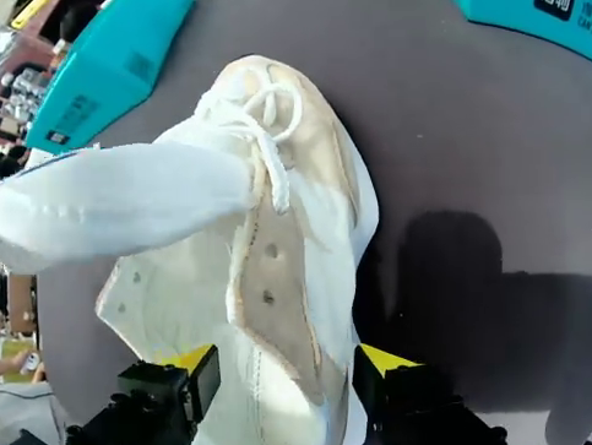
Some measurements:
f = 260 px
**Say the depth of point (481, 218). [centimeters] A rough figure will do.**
Close to 14 cm.

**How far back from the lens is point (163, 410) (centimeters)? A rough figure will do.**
Somewhere near 5 cm.

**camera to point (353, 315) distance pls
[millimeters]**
The camera is 156 mm from point (353, 315).

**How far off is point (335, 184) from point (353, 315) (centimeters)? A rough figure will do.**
Estimated: 9 cm.

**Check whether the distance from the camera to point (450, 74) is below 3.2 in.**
No

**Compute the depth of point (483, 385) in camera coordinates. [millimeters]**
Its depth is about 111 mm.

